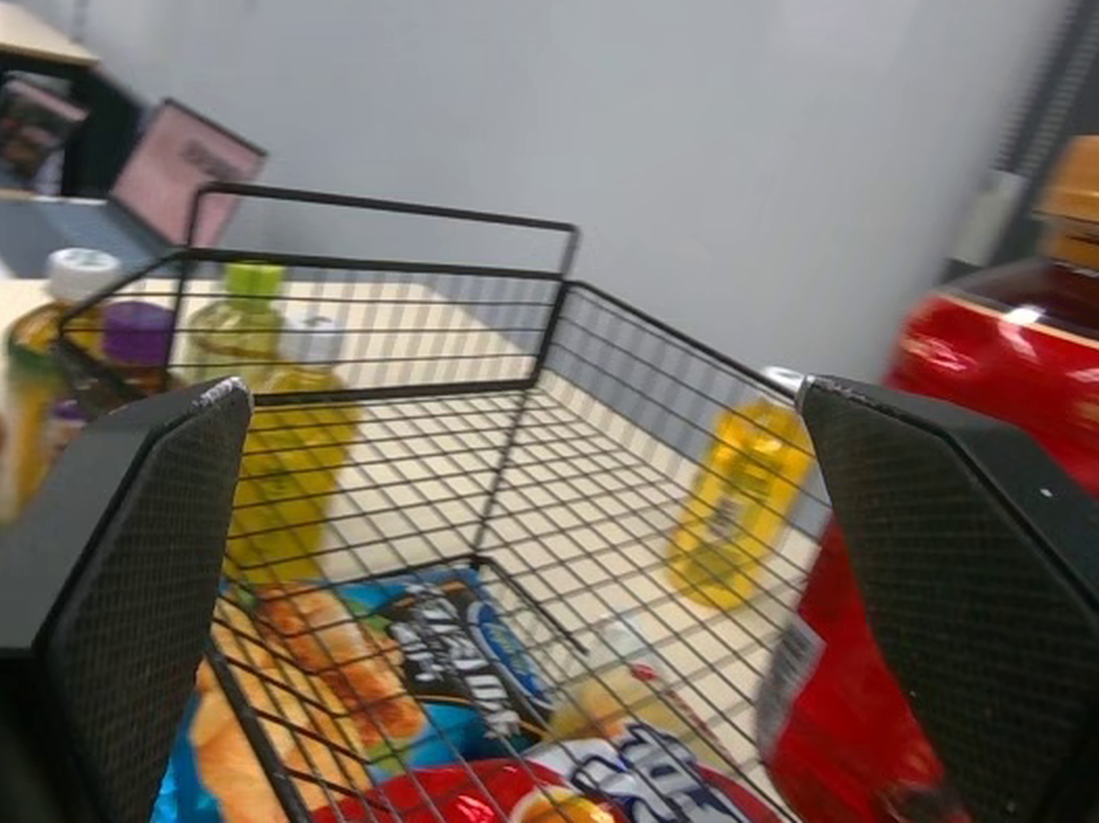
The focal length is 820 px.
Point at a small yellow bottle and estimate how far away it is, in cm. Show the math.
Location: (749, 478)
Endpoints: (694, 484), (783, 521)
Span in pixels = sqrt((783 - 694)^2 + (521 - 484)^2) = 96 px
Real span: about 5.7 cm
Distance from the camera = focal length * real span / span in pixels = 820 * 5.7 / 96 = 48.7 cm
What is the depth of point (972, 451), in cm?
7.3
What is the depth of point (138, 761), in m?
0.07
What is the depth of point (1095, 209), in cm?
14.0
